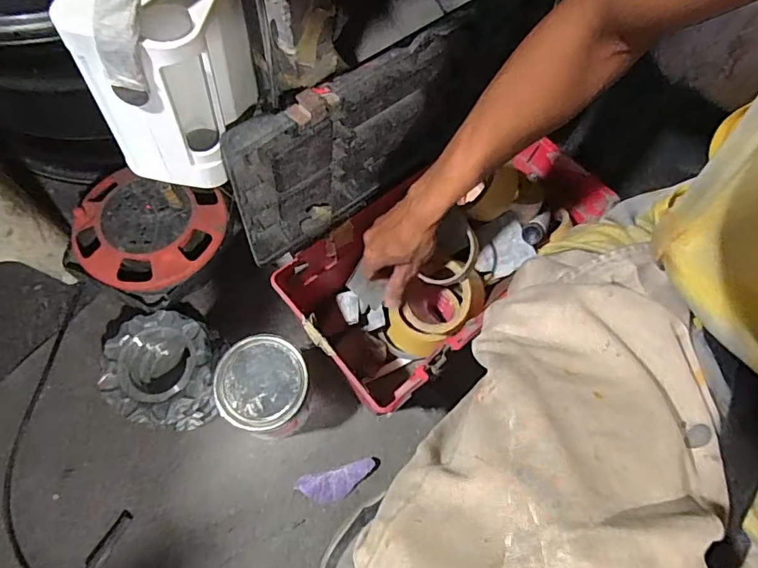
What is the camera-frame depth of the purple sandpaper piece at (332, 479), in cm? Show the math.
Edges: (295, 489), (379, 464)
Physical span parallel to the image plane ≈ 10.6 cm
Span in the image = √((379 - 295)² + (489 - 464)²) = 88 px
Focal length ≈ 480 px
Distance from the camera = focal length · physical span / span in the image = 480 · 10.6 / 88 = 57.8 cm
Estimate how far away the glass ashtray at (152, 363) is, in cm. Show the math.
Edges: (102, 357), (219, 357)
Physical span parallel to the image plane ≈ 15.1 cm
Span in the image = 219 - 102 = 117 px
Distance from the camera = focal length · physical span / span in the image = 480 · 15.1 / 117 = 61.9 cm
